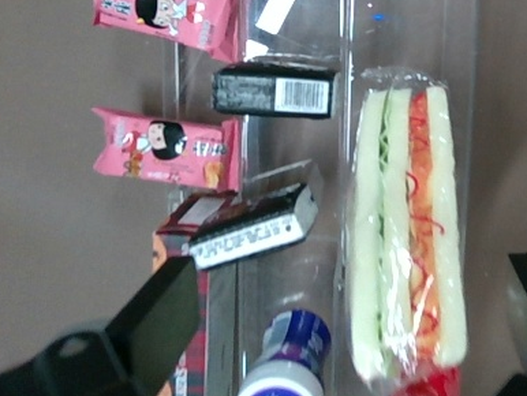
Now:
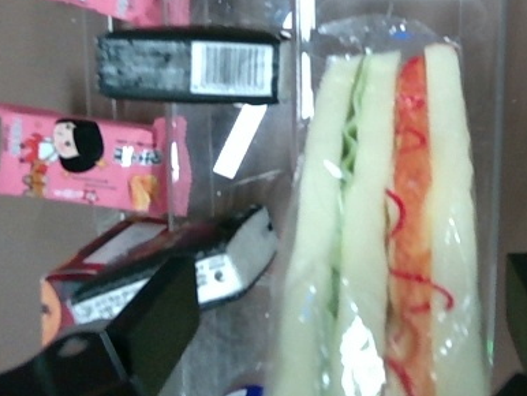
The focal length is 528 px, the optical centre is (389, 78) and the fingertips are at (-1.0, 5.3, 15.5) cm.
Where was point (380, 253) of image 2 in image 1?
[404, 206]
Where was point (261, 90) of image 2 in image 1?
[320, 110]
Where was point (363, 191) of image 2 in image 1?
[394, 173]
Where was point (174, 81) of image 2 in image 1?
[263, 102]
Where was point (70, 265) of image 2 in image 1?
[169, 225]
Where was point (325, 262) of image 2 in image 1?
[375, 212]
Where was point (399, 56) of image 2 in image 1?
[410, 92]
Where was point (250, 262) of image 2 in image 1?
[305, 220]
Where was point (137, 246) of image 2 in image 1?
[221, 211]
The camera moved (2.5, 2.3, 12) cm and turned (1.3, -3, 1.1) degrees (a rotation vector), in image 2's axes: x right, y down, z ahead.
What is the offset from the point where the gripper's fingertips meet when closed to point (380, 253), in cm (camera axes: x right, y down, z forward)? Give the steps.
In image 1: (404, 206)
Lens distortion: small
Without the rotation = (404, 206) rotated by (-1.3, 3, -1.1) degrees = (434, 219)
Parallax in x = 434 - 380 = 54 px
Pixels from centre = 434 - 389 = 45 px
Depth = (focal length · move right - pixels from centre · move ahead) / parallax = (528 · 2.5 - 45 · 12) / 54 = (1320 - 540) / 54 = 780 / 54 = 14.4 cm
Right of the camera = (x - centre x) · depth / focal length = (380 - 389) · 14.4 / 528 = -0.2 cm
Down from the camera = (y - centre y) · depth / focal length = (253 - 78) · 14.4 / 528 = 4.8 cm
Offset = (right, down, depth) - fingertips = (-0.2, 4.8, 14.4) - (-1.0, 5.3, 15.5) = (0.8, -0.5, -1.1) cm
Between the fingers? yes
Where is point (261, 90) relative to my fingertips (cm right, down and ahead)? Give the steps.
In image 1: (320, 110)
Lens distortion: small
Without the rotation = (320, 110) rotated by (-1.3, 3, -1.1) degrees = (349, 123)
Parallax in x = 349 - 261 = 88 px
Pixels from centre = 349 - 389 = -40 px
Depth = (focal length · move right - pixels from centre · move ahead) / parallax = (528 · 2.5 - (-40) · 12) / 88 = (1320 - (-480)) / 88 = 1800 / 88 = 20.5 cm
Right of the camera = (x - centre x) · depth / focal length = (261 - 389) · 20.5 / 528 = -5.0 cm
Down from the camera = (y - centre y) · depth / focal length = (90 - 78) · 20.5 / 528 = 0.5 cm
Offset = (right, down, depth) - fingertips = (-5.0, 0.5, 20.5) - (-1.0, 5.3, 15.5) = (-4.0, -4.8, 5.0) cm
Between the fingers? no
